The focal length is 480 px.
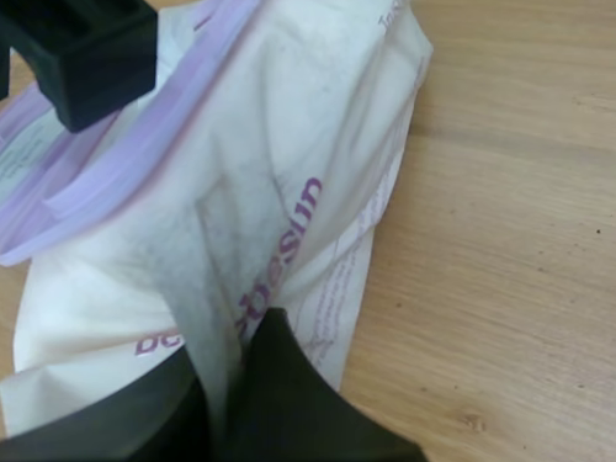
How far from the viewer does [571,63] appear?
18.6cm

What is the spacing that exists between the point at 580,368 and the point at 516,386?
2.0 cm

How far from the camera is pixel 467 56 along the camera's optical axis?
0.674 ft

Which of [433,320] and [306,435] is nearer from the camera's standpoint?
[306,435]

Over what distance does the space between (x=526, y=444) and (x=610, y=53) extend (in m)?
0.147

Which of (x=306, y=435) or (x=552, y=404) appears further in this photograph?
(x=552, y=404)

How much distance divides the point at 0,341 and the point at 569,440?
299 millimetres

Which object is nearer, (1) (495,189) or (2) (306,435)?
(2) (306,435)

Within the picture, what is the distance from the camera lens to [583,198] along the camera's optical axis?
0.543 feet

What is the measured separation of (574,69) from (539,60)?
0.014m

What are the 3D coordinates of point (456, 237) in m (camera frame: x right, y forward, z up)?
(0.054, 0.174, -0.002)

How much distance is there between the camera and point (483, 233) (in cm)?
17.2

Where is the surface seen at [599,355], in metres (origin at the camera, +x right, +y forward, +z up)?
(0.090, 0.147, -0.039)

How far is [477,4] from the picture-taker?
214mm

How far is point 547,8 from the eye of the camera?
19.9 centimetres

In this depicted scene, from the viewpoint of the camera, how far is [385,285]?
0.176 metres

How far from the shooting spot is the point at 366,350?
17.0 cm
